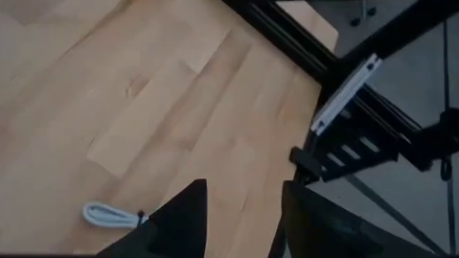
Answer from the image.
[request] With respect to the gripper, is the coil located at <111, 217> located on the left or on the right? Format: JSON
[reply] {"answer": "left"}
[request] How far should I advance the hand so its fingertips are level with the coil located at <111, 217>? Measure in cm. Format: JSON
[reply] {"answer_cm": 17.2}
